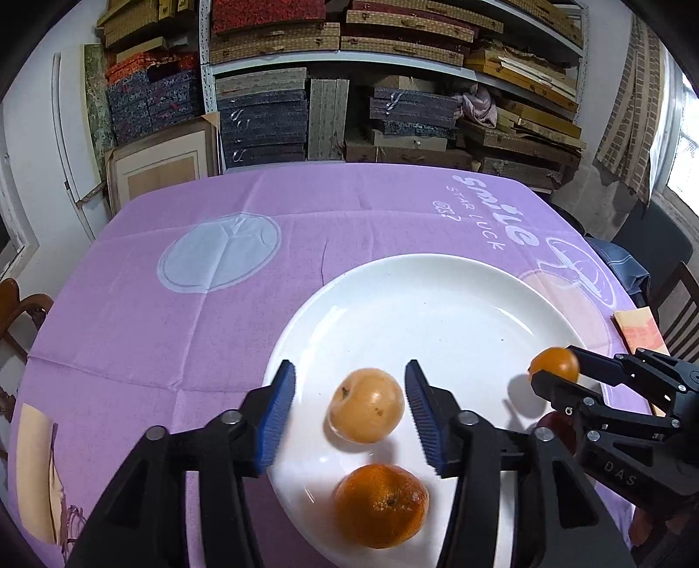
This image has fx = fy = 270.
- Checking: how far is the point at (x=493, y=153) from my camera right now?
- 1.018 m.
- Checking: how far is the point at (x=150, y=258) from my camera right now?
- 0.283 m.
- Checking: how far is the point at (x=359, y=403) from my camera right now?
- 0.125 m.
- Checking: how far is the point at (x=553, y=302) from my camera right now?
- 0.255 m.
